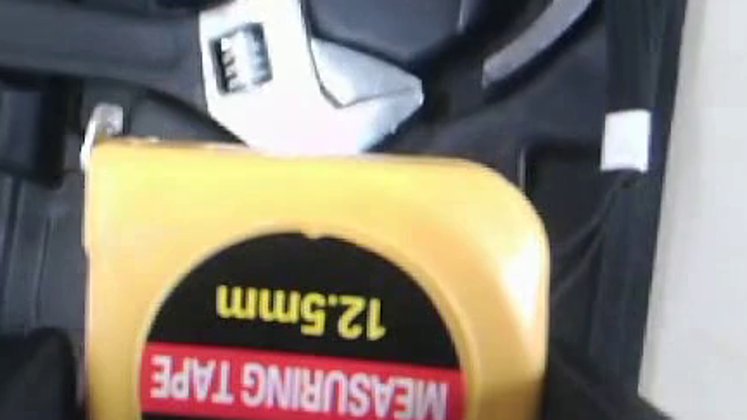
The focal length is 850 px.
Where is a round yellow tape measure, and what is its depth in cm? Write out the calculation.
Pixel: (317, 339)
Edges: (86, 362), (538, 390)
Apparent size = sqrt((538 - 86)^2 + (390 - 362)^2) = 453 px
Actual size: about 5.7 cm
Distance from the camera = focal length * actual size / apparent size = 850 * 5.7 / 453 = 10.7 cm
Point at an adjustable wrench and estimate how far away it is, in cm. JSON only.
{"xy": [241, 61], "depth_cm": 22.3}
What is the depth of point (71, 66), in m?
0.226
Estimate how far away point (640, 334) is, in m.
0.182
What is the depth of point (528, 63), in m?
0.200
